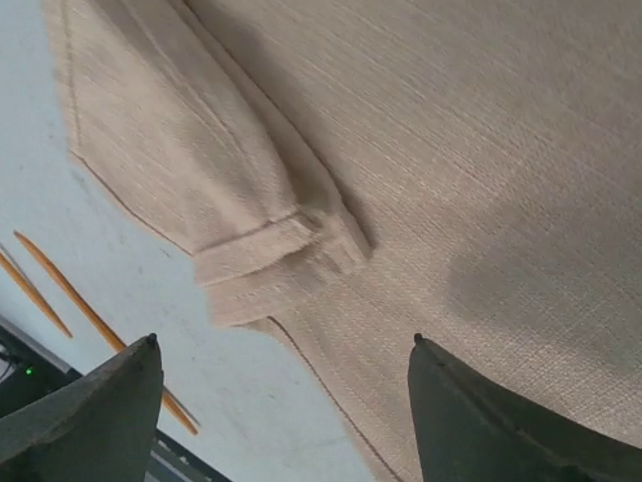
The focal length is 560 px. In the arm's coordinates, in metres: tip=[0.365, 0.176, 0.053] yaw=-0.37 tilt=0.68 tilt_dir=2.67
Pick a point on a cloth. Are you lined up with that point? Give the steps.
Cloth: pixel (558, 126)
Where the gripper would land, going straight down: (354, 274)
Gap right in the image ≈ 0.038 m
Gap up in the image ≈ 0.063 m
Image right, in the arm's axes = (cos(yaw), sin(yaw)) = (cos(-0.37), sin(-0.37)) = (0.932, -0.362)
Image up, in the arm's axes = (-sin(yaw), cos(yaw)) = (0.362, 0.932)
Move = gap right * image right + gap up * image up = 0.038 * (0.932, -0.362) + 0.063 * (0.362, 0.932) = (0.058, 0.045) m
Target = tip + move = (0.365, 0.176) + (0.058, 0.045) = (0.423, 0.221) m
Distance to move = sqrt(0.058^2 + 0.045^2) = 0.073 m
Lined up (within 0.02 m)? 0.073 >= 0.02, so no
